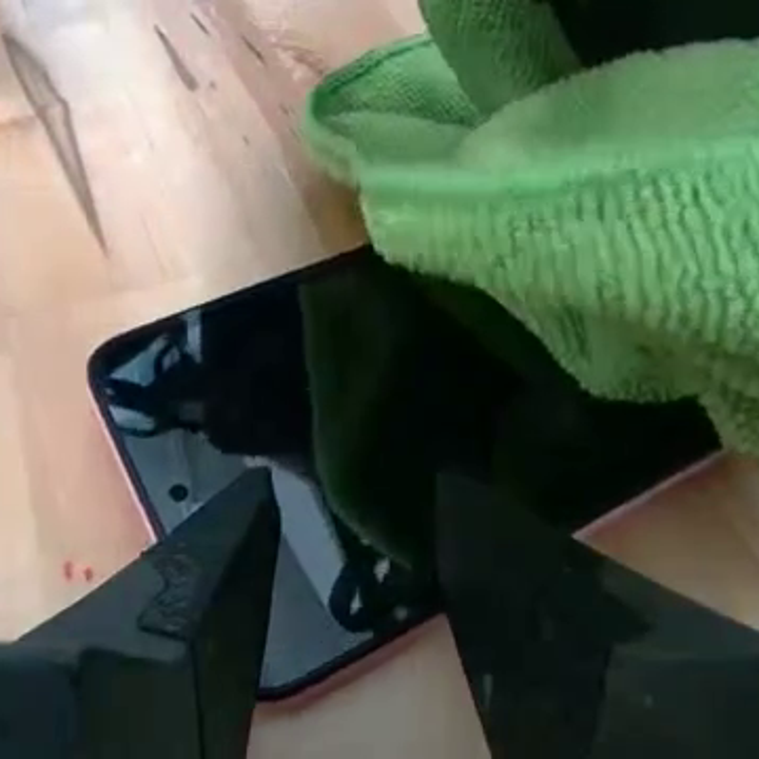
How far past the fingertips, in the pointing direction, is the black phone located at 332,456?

Approx. 1 centimeter.

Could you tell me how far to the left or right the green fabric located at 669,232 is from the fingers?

Probably 4 centimeters right.

